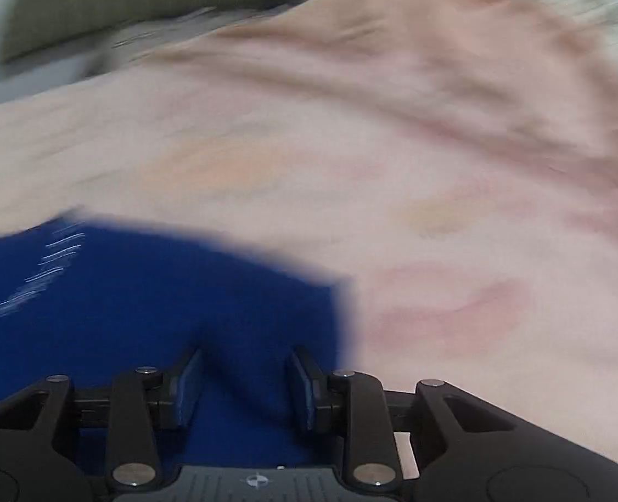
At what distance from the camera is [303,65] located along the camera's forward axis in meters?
0.393

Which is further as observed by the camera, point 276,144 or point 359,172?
point 276,144

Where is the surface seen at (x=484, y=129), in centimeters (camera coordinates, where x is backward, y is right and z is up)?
(-28.9, 14.0, 9.4)

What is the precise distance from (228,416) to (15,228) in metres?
0.214

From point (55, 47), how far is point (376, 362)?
1.388m

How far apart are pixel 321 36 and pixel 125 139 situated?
281mm

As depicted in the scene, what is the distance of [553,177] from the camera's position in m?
0.253

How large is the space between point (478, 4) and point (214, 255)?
562 mm

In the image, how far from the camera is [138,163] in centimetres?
28.2

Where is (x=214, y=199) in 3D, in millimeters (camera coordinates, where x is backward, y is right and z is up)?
(-242, -57, 32)

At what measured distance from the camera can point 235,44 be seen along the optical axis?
47.1cm

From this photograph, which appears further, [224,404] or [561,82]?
[561,82]

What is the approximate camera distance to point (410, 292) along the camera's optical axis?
7.34 inches

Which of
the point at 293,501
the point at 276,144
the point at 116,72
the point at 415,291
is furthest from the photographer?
the point at 116,72

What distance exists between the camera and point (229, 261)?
0.630 feet

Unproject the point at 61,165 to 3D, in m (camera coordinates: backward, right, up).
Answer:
(-0.291, -0.205, 0.074)

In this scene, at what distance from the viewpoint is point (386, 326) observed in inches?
6.77

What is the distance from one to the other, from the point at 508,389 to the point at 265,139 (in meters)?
0.240

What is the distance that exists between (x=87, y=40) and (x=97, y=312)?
129.7 centimetres

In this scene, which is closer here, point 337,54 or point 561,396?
point 561,396

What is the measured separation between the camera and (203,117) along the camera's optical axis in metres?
0.345

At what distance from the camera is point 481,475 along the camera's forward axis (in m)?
0.055

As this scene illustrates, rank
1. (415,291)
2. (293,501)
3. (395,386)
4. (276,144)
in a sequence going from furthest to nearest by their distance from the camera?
1. (276,144)
2. (415,291)
3. (395,386)
4. (293,501)
